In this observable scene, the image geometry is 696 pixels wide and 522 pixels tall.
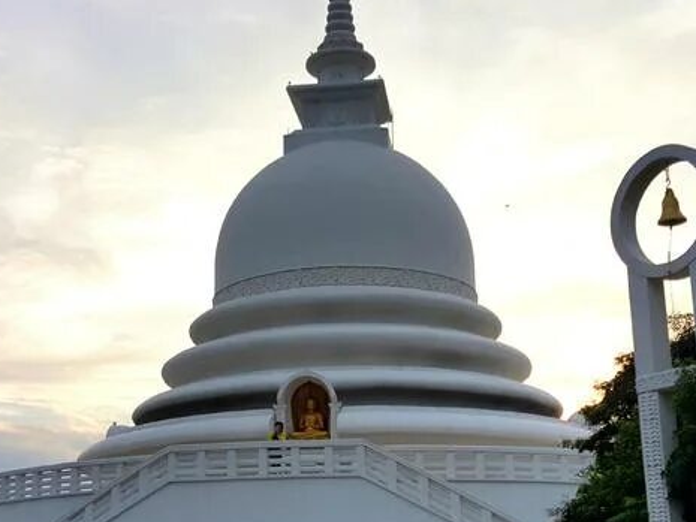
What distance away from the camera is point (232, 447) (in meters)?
20.8

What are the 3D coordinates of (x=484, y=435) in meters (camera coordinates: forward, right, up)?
(24.72, 2.93, -3.78)

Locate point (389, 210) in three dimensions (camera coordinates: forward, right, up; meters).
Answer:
(29.61, 1.08, 1.31)

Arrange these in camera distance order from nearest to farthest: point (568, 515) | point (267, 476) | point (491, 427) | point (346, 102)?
point (568, 515), point (267, 476), point (491, 427), point (346, 102)

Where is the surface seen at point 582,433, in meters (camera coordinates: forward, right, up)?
(27.52, 5.61, -4.12)

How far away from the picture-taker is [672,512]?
12.4 metres

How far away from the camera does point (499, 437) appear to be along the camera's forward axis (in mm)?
24917

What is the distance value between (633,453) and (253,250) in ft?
52.8

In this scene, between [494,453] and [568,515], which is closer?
[568,515]

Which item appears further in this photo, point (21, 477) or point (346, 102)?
point (346, 102)

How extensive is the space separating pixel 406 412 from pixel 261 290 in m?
6.08

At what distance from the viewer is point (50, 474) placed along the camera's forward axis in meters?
23.1

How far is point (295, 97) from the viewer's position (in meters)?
34.1

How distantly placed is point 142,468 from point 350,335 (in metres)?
7.03

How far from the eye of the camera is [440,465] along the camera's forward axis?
22.5 meters

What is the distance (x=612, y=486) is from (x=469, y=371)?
1243 centimetres

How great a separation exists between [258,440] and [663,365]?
461 inches

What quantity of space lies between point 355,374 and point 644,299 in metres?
12.7

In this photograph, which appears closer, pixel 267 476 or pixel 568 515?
pixel 568 515

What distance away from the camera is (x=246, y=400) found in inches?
1019

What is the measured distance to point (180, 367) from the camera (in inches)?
1115

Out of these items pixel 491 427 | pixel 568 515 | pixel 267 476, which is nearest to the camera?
pixel 568 515

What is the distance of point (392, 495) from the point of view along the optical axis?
2016 cm
